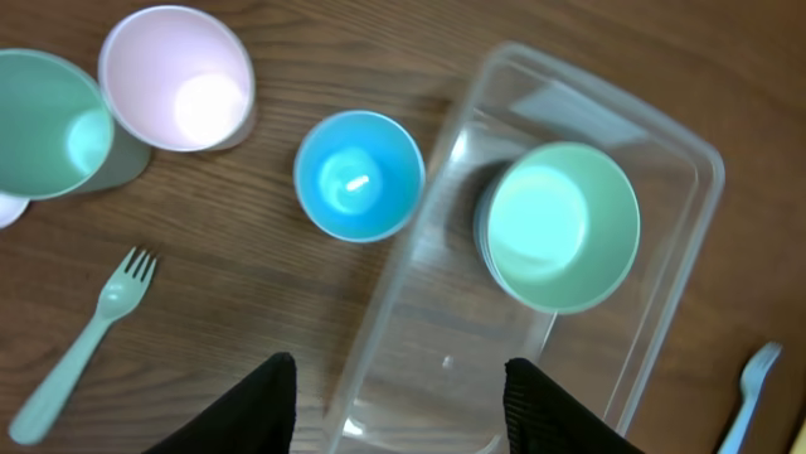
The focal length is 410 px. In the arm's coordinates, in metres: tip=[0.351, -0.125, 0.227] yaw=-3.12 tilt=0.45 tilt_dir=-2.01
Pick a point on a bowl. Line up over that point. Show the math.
Bowl: pixel (359, 168)
Where the gripper would land: (339, 254)
Gap right in the picture ≈ 0.012 m
Gap up in the picture ≈ 0.067 m
Picture right, in the arm's axes = (cos(yaw), sin(yaw)) = (cos(-3.12), sin(-3.12)) = (-1.000, -0.022)
Picture up, in the arm's axes = (-sin(yaw), cos(yaw)) = (0.022, -1.000)
Move = gap right × picture right + gap up × picture up = 0.012 × (-1.000, -0.022) + 0.067 × (0.022, -1.000) = (-0.011, -0.067) m
New position = tip + move = (0.351, -0.125) + (-0.011, -0.067) = (0.340, -0.192) m
Distance to move = √((-0.011)² + (-0.067)²) = 0.068 m
Already lined up (within 0.02 m)? 0.068 ≥ 0.02, so no
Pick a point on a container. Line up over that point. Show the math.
Container: pixel (416, 404)
Where the gripper would land: (339, 254)
Gap right in the picture ≈ 0.064 m
Gap up in the picture ≈ -0.128 m
Picture right, in the arm's axes = (cos(yaw), sin(yaw)) = (cos(-3.12), sin(-3.12)) = (-1.000, -0.022)
Picture up, in the arm's axes = (-sin(yaw), cos(yaw)) = (0.022, -1.000)
Move = gap right × picture right + gap up × picture up = 0.064 × (-1.000, -0.022) + (-0.128) × (0.022, -1.000) = (-0.067, 0.127) m
New position = tip + move = (0.351, -0.125) + (-0.067, 0.127) = (0.284, 0.002) m
Distance to move = √((-0.067)² + 0.127²) = 0.144 m
Already lined up (within 0.02 m)? 0.144 ≥ 0.02, so no
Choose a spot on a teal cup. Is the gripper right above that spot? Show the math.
Teal cup: pixel (71, 153)
Where the gripper would land: (339, 254)
Gap right in the picture ≈ -0.185 m
Gap up in the picture ≈ 0.074 m
Picture right, in the arm's axes = (cos(yaw), sin(yaw)) = (cos(-3.12), sin(-3.12)) = (-1.000, -0.022)
Picture up, in the arm's axes = (-sin(yaw), cos(yaw)) = (0.022, -1.000)
Move = gap right × picture right + gap up × picture up = -0.185 × (-1.000, -0.022) + 0.074 × (0.022, -1.000) = (0.187, -0.070) m
New position = tip + move = (0.351, -0.125) + (0.187, -0.070) = (0.538, -0.195) m
Distance to move = √(0.187² + (-0.070)²) = 0.200 m
Lined up (within 0.02 m)? 0.200 ≥ 0.02, so no
